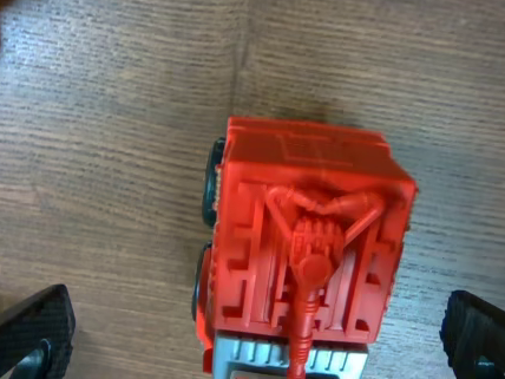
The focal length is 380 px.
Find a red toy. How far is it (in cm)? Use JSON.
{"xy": [310, 201], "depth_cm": 8.5}
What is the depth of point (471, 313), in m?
0.084
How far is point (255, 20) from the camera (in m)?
0.139
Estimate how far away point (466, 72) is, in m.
0.144
